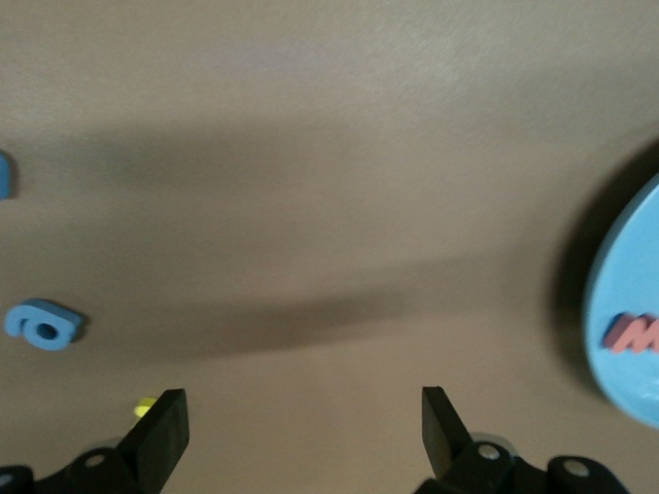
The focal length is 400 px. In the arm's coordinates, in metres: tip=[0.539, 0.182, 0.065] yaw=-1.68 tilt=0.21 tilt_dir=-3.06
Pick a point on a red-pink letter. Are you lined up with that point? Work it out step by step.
Red-pink letter: pixel (636, 333)
Spot straight below the gripper: (306, 313)
Gap right in the picture ≈ 0.196 m
Gap up in the picture ≈ -0.017 m
Picture right, in the arm's axes = (cos(yaw), sin(yaw)) = (cos(-1.68), sin(-1.68)) = (-0.109, -0.994)
Picture up, in the arm's axes = (-sin(yaw), cos(yaw)) = (0.994, -0.109)
Move = gap right × picture right + gap up × picture up = 0.196 × (-0.109, -0.994) + (-0.017) × (0.994, -0.109) = (-0.038, -0.193) m
Target = tip + move = (0.539, 0.182) + (-0.038, -0.193) = (0.501, -0.011) m
Distance to move = √((-0.038)² + (-0.193)²) = 0.197 m
Lined up (within 0.02 m)? 0.197 ≥ 0.02, so no
